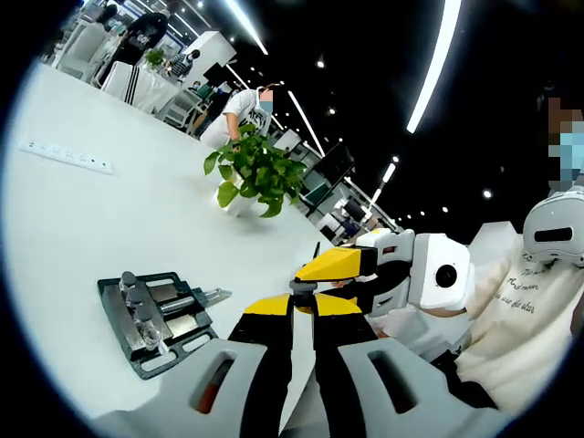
Depth difference? the surface at (243, 106) vs. the surface at (190, 344).
Answer: Roughly 102 cm farther from the camera.
how far away is the surface at (303, 293) from the camera in this shot
Answer: About 11 cm from the camera.
am i right that the surface at (277, 290) is further from camera than the surface at (311, 120)
Write 1 for yes and 0 for no.
Answer: 0
Check which of the surface at (233, 296) and the surface at (451, 272) is farther from the camera.
Answer: The surface at (233, 296) is the more distant one.
Judging from the image, how far is the surface at (277, 290) from the surface at (243, 106)?
Answer: I get 128 cm.
